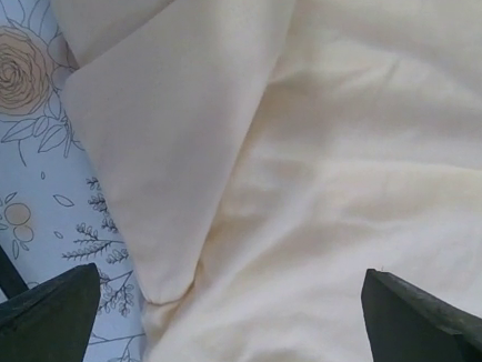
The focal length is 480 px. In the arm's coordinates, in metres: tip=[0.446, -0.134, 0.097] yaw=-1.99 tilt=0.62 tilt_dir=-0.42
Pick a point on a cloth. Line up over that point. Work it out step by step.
Cloth: at (457, 150)
Where the gripper would land: (230, 219)
Error right in the picture ≈ 0.103 m
Error up in the picture ≈ 0.034 m
Picture right, in the arm's axes = (cos(yaw), sin(yaw)) = (cos(-1.99), sin(-1.99)) = (-0.407, -0.913)
Picture up, in the arm's axes = (-sin(yaw), cos(yaw)) = (0.913, -0.407)
Move = error right · picture right + error up · picture up = 0.103 · (-0.407, -0.913) + 0.034 · (0.913, -0.407) = (-0.011, -0.108) m
Target = tip + move = (0.446, -0.134) + (-0.011, -0.108) = (0.435, -0.242) m
Length of the move = √((-0.011)² + (-0.108)²) = 0.109 m
Lined up to begin with (within 0.02 m)? 0.109 ≥ 0.02, so no
